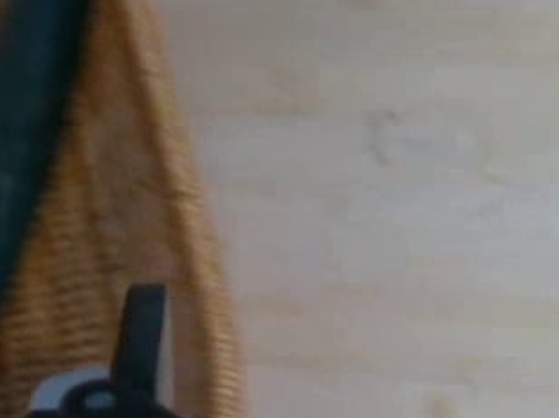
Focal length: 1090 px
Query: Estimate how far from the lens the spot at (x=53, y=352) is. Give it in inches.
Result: approx. 16.7 in
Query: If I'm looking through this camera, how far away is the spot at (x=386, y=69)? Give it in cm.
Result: approx. 43.6 cm
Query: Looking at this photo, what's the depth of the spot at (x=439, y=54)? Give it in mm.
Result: approx. 434 mm
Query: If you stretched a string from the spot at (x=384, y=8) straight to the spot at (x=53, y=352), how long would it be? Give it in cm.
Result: approx. 19.1 cm
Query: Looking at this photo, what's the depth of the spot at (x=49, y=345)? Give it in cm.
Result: approx. 42.4 cm
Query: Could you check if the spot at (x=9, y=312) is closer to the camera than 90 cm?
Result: yes
